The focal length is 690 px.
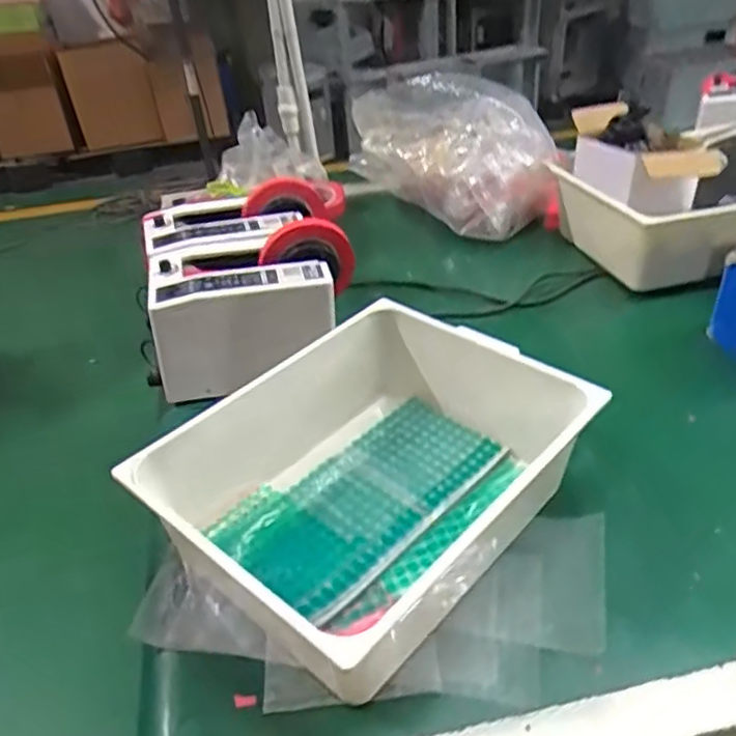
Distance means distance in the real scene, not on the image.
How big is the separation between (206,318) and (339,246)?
0.188 meters

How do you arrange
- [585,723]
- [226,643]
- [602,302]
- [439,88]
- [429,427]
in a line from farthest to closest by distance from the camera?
1. [439,88]
2. [602,302]
3. [429,427]
4. [226,643]
5. [585,723]

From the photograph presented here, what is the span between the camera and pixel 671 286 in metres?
1.004

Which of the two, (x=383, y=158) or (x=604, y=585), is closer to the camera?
(x=604, y=585)

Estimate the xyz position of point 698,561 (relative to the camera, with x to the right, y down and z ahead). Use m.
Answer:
(0.298, 0.175, 0.627)

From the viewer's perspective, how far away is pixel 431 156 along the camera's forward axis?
1196mm

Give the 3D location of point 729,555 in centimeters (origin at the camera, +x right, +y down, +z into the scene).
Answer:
(33.1, 17.2, 63.6)

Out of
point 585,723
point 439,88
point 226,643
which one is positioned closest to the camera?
point 585,723

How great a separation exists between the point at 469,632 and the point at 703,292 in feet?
2.261

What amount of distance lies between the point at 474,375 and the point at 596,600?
0.991 feet

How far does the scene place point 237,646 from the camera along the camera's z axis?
58.5 cm

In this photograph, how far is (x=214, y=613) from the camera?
2.029 feet

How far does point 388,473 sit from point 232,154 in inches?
24.69

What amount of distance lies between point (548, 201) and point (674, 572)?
0.707 metres

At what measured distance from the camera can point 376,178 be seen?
130.5 cm

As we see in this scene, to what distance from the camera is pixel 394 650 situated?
0.557 metres

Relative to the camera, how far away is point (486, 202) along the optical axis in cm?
110.9

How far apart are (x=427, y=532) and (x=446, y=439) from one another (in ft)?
0.406

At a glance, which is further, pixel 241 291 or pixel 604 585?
pixel 241 291

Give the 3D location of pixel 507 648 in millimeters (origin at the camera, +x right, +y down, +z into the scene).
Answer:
(113, 228, 564)

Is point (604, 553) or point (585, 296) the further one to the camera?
point (585, 296)

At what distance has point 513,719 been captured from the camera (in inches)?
20.32

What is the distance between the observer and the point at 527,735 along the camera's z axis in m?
0.505
